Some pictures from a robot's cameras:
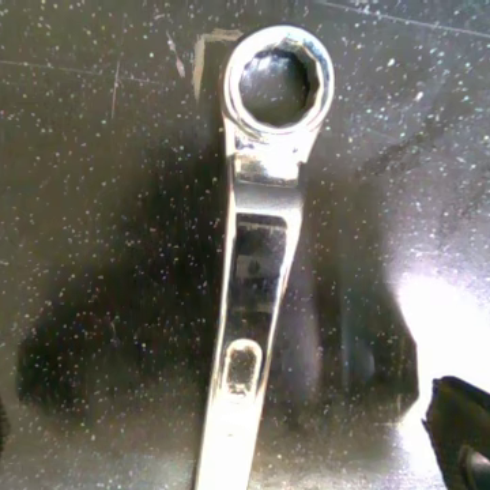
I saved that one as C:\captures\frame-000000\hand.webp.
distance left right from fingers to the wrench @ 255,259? 9 millimetres right.
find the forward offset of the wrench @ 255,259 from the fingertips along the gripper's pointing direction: Around 10 millimetres.
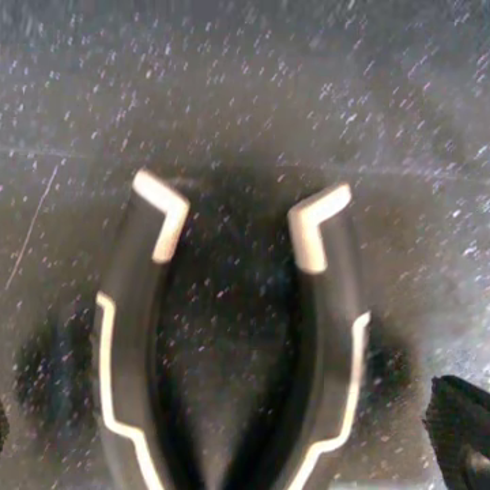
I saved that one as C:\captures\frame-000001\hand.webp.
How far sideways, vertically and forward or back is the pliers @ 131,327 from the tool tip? 15 millimetres left, then 21 millimetres up, then 1 millimetre forward.
